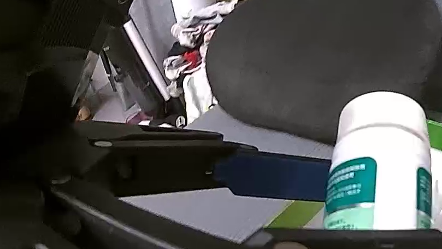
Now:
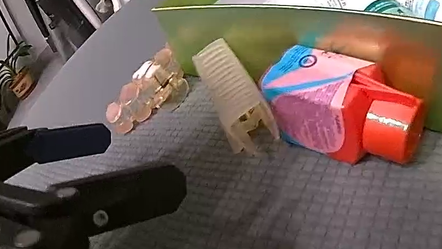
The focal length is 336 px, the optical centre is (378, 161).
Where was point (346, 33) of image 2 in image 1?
out of view
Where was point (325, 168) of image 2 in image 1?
out of view
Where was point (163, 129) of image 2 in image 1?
out of view
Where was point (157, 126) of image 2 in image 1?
out of view
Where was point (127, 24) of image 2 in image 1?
hidden
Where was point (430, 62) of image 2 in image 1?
out of view
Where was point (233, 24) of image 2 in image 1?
out of view
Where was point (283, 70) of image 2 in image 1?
out of view
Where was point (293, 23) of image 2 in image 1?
out of view
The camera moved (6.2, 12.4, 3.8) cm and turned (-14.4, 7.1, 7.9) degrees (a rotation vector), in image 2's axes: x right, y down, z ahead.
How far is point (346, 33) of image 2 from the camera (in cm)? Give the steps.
Match in image 1: out of view, so can't triangulate
Depth ≈ 15.8 cm
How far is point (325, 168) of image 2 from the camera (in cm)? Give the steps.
Match in image 1: out of view, so can't triangulate
Depth ≈ 18.2 cm
